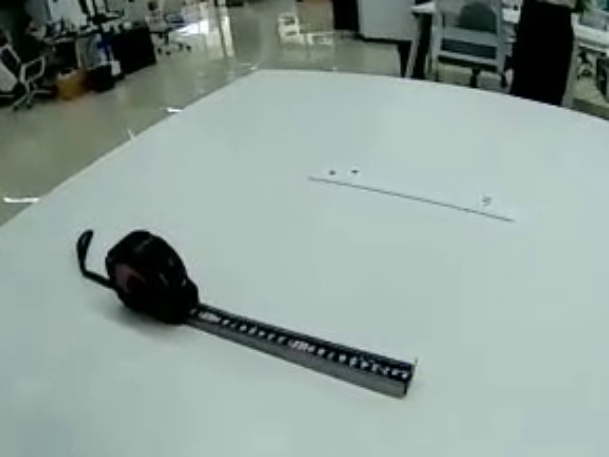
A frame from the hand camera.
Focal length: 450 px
Can you tell how far the point at <148, 272> is from the camera?
Answer: 39.9 cm
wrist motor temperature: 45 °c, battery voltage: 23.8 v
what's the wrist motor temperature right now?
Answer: the wrist motor is at 45 °c.
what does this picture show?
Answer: a dark tape measure with its blade partly pulled out lies on a white table that has a thin line drawn on it, with office chairs and desks in the background.
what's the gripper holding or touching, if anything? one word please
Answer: nothing
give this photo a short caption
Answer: tape measure on a white table
